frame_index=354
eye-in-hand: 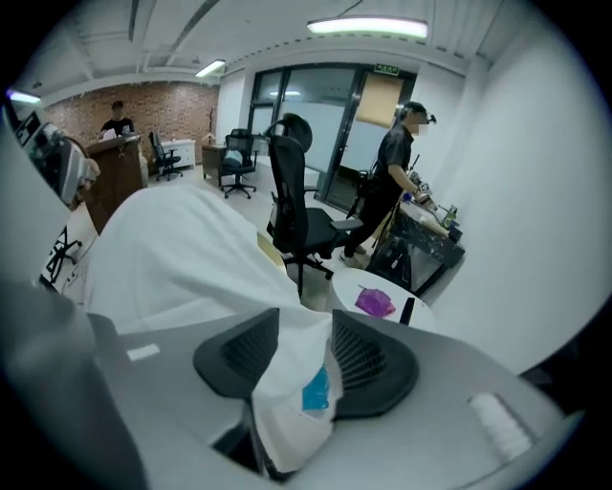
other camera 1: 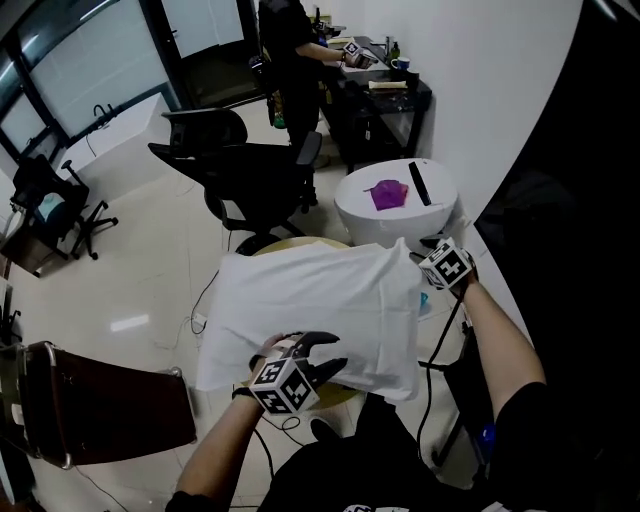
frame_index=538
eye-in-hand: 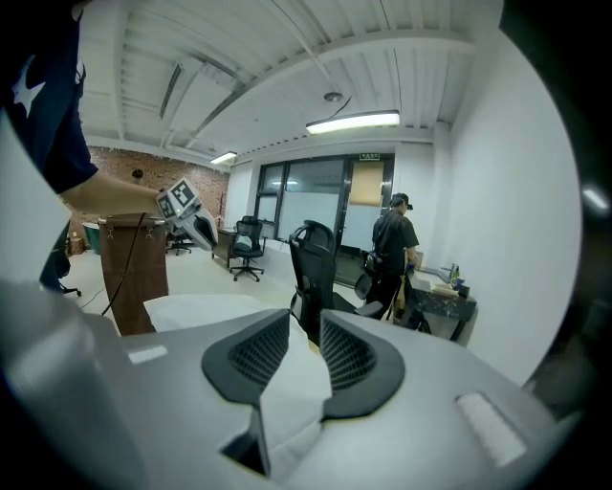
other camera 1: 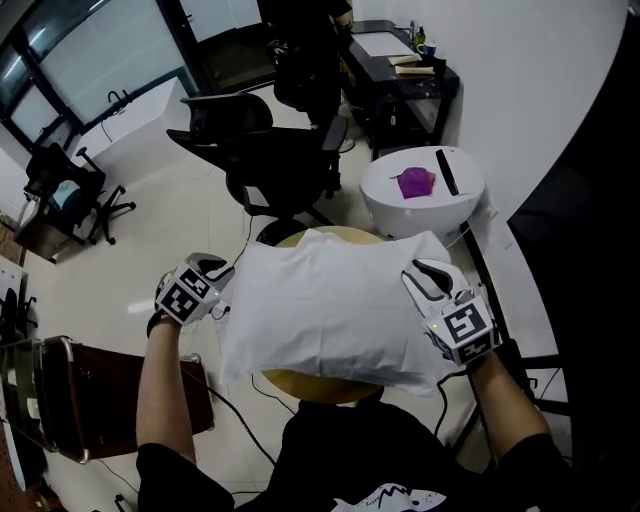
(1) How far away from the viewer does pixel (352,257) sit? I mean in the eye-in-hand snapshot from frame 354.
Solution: 169.0 cm
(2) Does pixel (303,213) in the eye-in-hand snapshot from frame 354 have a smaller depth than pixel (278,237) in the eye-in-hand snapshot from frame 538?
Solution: yes
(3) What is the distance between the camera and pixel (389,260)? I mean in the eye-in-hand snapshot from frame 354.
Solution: 111.3 cm
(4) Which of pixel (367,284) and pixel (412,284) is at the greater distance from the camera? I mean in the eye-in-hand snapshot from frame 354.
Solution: pixel (412,284)
